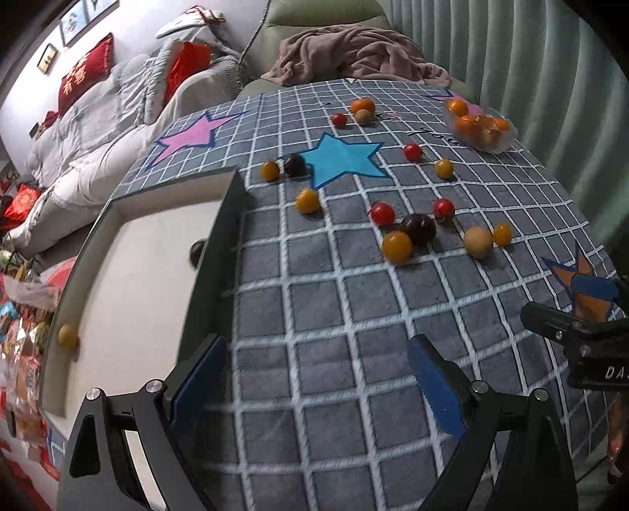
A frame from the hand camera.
What is the range offset of the dark-rimmed white tray @ (232,219) behind the dark plum @ (418,229)?
Answer:
30 millimeters
How much distance lies between the dark-rimmed white tray @ (232,219) and the dark plum @ (418,229), point to point?
Answer:
155 millimeters
depth of the pink star @ (188,135)
Answer:
387 millimeters
Which is nearest the camera out of the blue star @ (342,157) and point (289,74)?
Answer:
the blue star @ (342,157)
